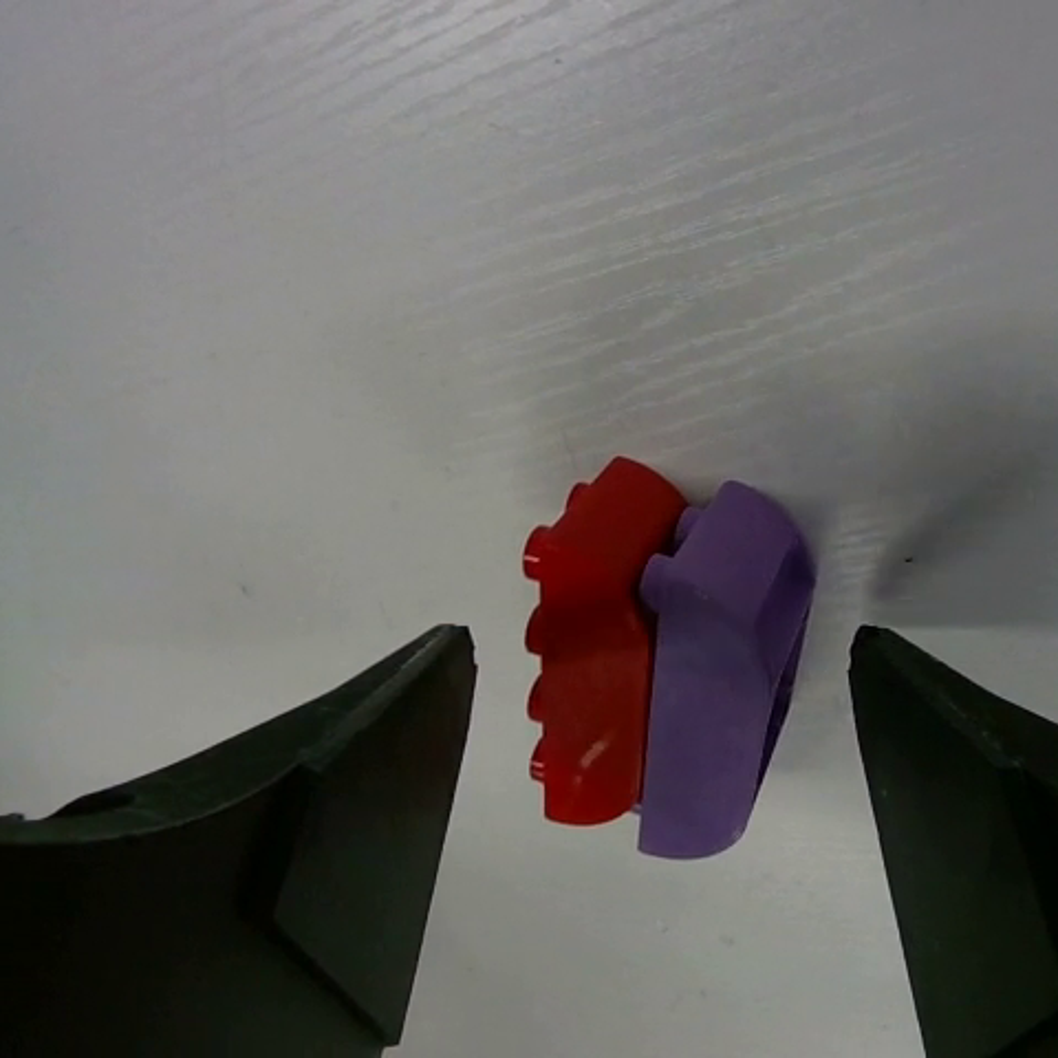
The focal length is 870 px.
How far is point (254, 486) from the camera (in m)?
0.194
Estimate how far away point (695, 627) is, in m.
0.133
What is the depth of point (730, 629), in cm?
13.1
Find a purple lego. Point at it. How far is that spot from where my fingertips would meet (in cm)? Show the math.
Where the fingertips would meet: pixel (658, 647), depth ≈ 14.9 cm
Purple lego: pixel (732, 596), depth ≈ 13.2 cm
Ahead = object depth - fingertip depth = 13.2 - 14.9 = -1.7 cm
Right of the fingertips ≈ 1.1 cm
Down from the fingertips ≈ -1.0 cm
Total distance = sqrt(ahead^2 + right^2 + down^2) = sqrt((-1.7)^2 + 1.1^2 + (-1.0)^2) = 2.3 cm
